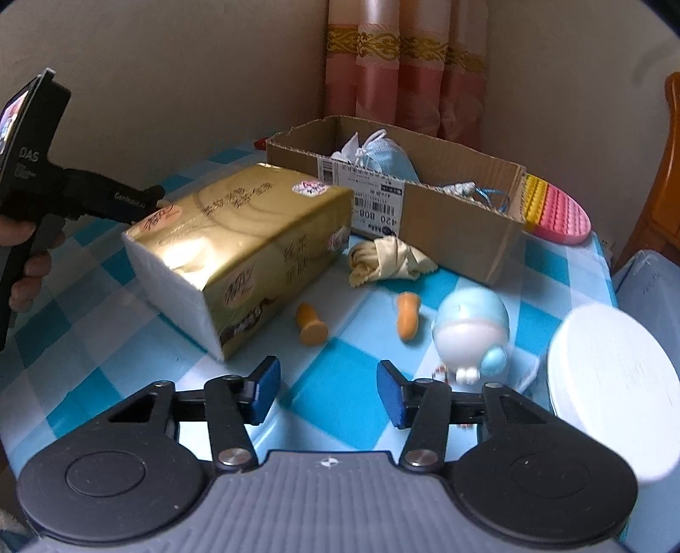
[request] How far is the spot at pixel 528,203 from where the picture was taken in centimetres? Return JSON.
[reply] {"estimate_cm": 34.2}
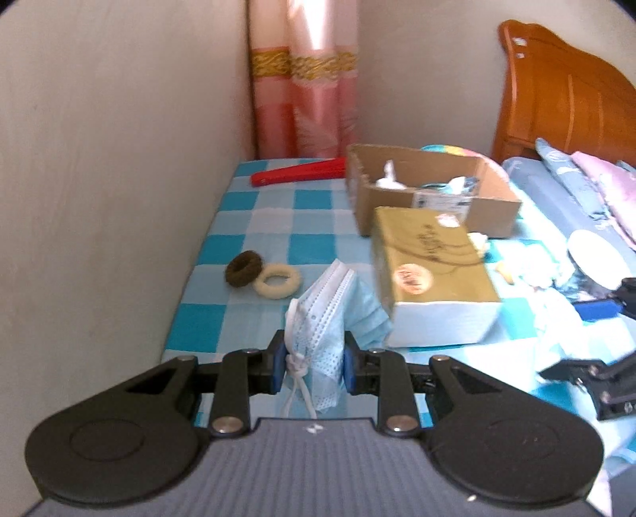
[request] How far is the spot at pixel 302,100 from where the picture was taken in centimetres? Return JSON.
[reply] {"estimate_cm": 52.9}
